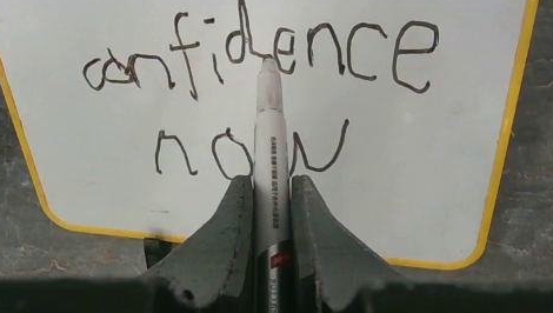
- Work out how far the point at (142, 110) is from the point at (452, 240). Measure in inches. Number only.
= 9.3
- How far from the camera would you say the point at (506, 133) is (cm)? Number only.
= 31.0
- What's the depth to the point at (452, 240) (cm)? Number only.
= 36.3
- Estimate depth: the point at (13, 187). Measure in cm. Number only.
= 46.9
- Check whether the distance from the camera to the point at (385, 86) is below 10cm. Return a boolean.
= false
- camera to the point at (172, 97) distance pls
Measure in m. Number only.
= 0.343
